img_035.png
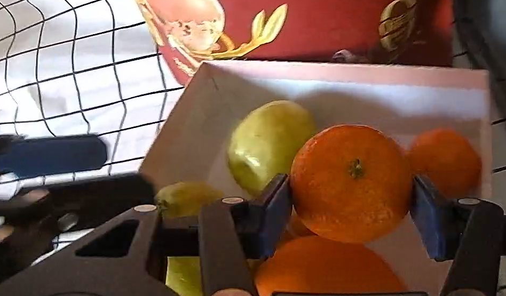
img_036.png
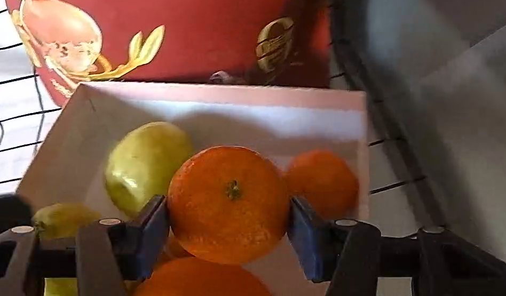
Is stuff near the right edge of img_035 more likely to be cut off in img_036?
no
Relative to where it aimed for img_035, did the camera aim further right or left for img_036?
right
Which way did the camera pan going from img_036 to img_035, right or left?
left
